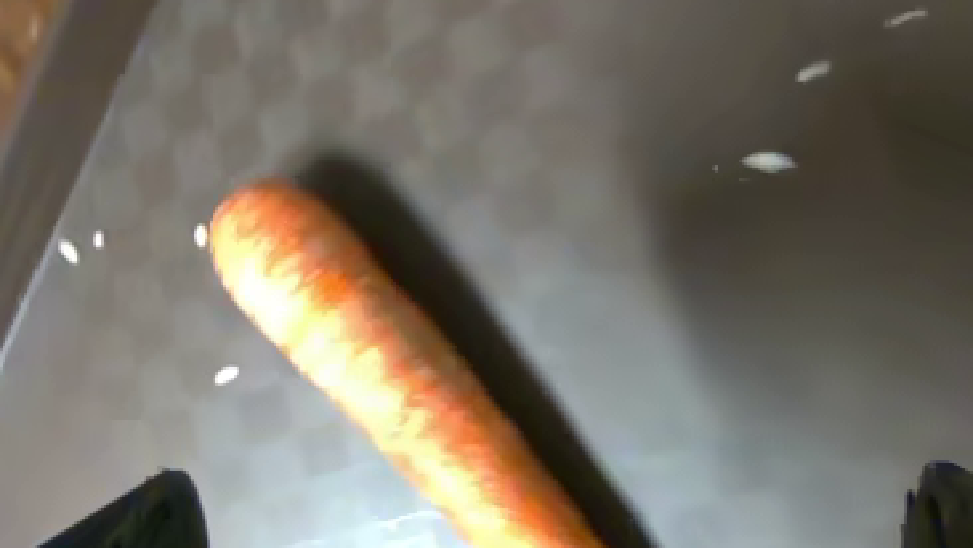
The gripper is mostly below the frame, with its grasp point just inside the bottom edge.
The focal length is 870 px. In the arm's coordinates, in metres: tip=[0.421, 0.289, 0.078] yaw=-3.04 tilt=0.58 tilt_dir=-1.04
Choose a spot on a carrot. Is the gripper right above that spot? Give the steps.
Carrot: pixel (429, 429)
Going straight down, the gripper lands at: (647, 438)
Error right in the picture: about -0.038 m
Error up in the picture: about 0.003 m
Picture right, in the arm's axes = (cos(yaw), sin(yaw)) = (cos(-3.04), sin(-3.04)) = (-0.995, -0.101)
Picture up, in the arm's axes = (-sin(yaw), cos(yaw)) = (0.101, -0.995)
Move = error right * picture right + error up * picture up = -0.038 * (-0.995, -0.101) + 0.003 * (0.101, -0.995) = (0.038, 0.001) m
Goal = tip + move = (0.421, 0.289) + (0.038, 0.001) = (0.459, 0.290) m
Length of the move = sqrt(0.038^2 + 0.001^2) = 0.038 m
Lined up (within 0.02 m)? 0.038 >= 0.02, so no
